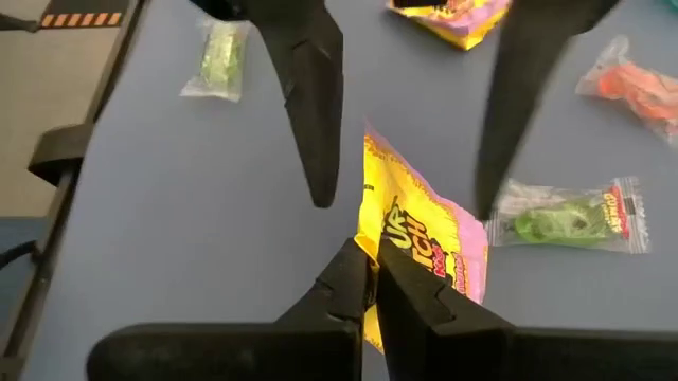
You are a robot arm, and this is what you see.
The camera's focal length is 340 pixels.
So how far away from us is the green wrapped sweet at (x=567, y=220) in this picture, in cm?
17.1 cm
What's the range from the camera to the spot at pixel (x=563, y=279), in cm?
16.3 cm
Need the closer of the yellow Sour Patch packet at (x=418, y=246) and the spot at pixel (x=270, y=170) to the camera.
the yellow Sour Patch packet at (x=418, y=246)
